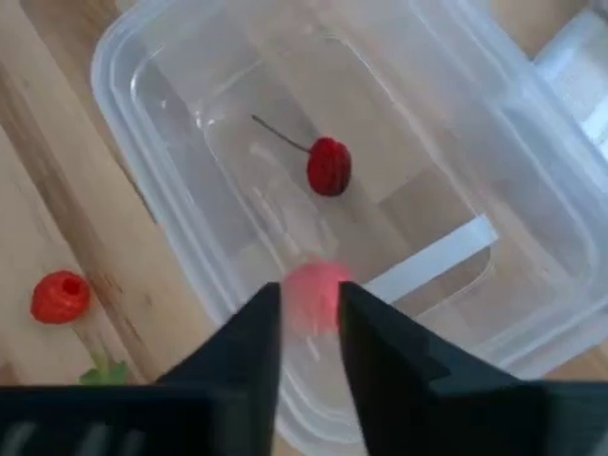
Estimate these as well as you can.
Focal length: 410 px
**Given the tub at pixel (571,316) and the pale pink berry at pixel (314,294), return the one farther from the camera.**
pale pink berry

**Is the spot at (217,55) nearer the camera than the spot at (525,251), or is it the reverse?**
spot at (525,251)

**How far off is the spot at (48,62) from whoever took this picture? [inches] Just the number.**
8.4

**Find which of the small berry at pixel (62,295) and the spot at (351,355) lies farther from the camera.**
small berry at pixel (62,295)

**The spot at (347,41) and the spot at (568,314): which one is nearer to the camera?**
spot at (568,314)

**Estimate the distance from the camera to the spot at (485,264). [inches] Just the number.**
6.9

